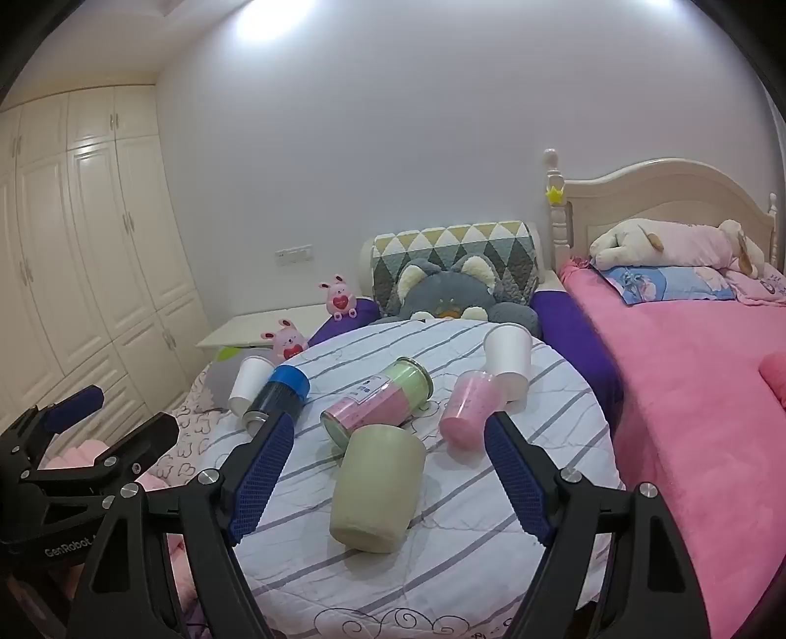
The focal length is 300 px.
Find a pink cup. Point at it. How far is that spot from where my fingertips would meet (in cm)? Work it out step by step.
Where the fingertips would meet: at (390, 420), depth ~ 12.9 cm
Pink cup: at (476, 395), depth ~ 30.7 cm
Ahead = object depth - fingertip depth = 30.7 - 12.9 = 17.8 cm
Right of the fingertips ~ 9.2 cm
Down from the fingertips ~ 2.6 cm
Distance = sqrt(ahead**2 + right**2 + down**2) = sqrt(17.8**2 + 9.2**2 + 2.6**2) = 20.2 cm
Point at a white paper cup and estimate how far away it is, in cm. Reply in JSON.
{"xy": [509, 342], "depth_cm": 37.5}
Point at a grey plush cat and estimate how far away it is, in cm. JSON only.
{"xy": [467, 291], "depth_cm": 101.8}
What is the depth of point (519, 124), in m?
0.934
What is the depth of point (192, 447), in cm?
102.0
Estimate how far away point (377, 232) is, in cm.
136.5
